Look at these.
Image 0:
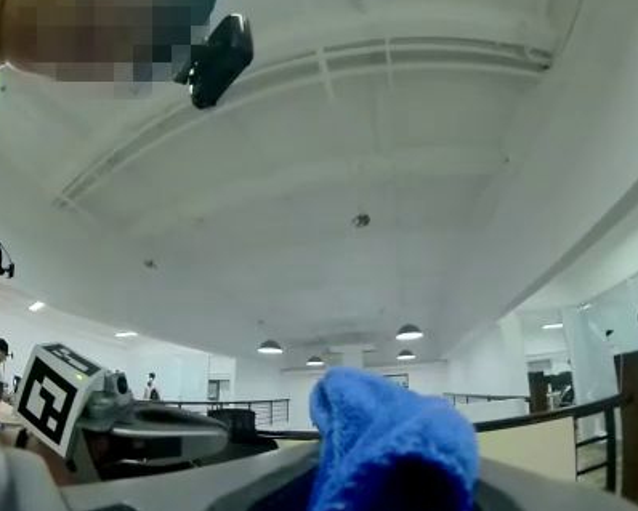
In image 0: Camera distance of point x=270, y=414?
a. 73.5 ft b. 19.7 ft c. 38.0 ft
b.
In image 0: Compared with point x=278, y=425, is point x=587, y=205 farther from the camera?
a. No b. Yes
a.
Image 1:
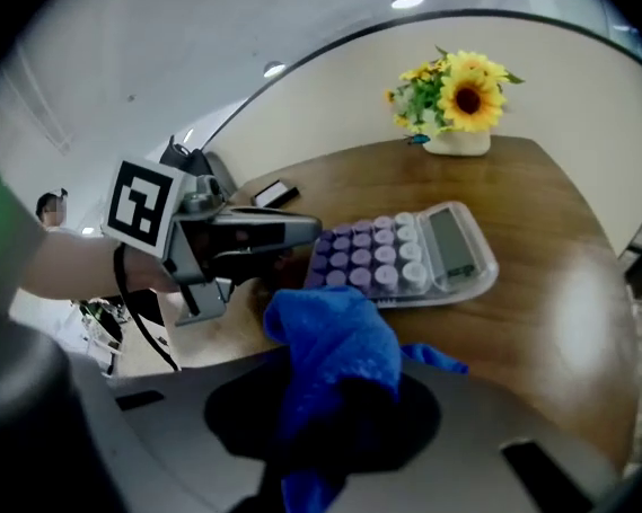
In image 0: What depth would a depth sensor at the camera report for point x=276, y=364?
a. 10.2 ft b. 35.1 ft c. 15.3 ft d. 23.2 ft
d.
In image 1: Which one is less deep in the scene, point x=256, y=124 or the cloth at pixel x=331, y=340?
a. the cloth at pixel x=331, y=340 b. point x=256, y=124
a.
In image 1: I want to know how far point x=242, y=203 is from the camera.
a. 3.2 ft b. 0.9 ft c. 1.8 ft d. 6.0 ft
c.
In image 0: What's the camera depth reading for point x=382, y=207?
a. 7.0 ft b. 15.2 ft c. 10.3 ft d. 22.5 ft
c.
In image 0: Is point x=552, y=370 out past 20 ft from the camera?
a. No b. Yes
a.
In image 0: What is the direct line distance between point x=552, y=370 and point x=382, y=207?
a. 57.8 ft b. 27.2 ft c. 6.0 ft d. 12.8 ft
d.
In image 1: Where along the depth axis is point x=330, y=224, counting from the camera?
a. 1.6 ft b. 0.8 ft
b.
